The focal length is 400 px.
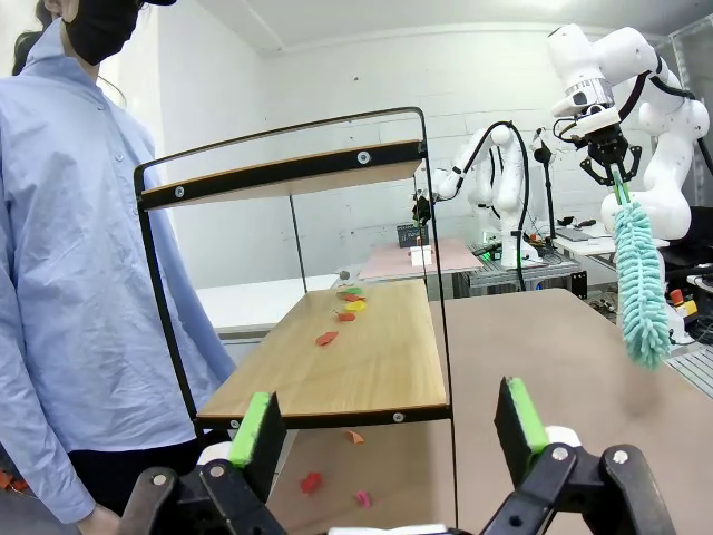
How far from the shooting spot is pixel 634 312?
42.4 centimetres

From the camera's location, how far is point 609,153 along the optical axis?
59.8cm

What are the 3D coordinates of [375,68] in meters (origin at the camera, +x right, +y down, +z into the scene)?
(0.175, -1.849, 3.322)

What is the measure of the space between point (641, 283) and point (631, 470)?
46.8 cm

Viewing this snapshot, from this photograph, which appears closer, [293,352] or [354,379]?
[354,379]

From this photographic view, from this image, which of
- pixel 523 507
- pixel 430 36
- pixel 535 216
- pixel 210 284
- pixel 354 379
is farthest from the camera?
pixel 430 36

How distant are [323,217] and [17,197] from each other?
3.325 m

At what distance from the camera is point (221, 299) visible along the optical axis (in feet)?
4.844

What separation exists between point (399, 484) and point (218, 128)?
101.61 inches

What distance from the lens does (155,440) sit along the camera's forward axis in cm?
44.2

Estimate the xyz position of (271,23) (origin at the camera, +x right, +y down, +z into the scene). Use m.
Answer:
(-0.681, -1.993, 2.748)

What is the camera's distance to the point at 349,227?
3616mm

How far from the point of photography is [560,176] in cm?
334.9

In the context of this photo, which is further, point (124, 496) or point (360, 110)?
point (360, 110)

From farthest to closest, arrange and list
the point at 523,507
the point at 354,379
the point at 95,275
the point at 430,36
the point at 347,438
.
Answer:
the point at 430,36, the point at 347,438, the point at 95,275, the point at 354,379, the point at 523,507

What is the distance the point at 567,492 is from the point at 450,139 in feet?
11.897

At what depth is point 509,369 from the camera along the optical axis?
63.1 cm

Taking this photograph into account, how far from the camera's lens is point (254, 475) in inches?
4.18

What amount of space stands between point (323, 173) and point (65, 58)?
1.492 ft

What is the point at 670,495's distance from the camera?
0.273 m

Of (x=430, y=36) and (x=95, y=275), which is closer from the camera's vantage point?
(x=95, y=275)

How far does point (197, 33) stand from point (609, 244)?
9.180 feet

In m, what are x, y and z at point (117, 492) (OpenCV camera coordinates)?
(-0.322, 0.294, 0.419)
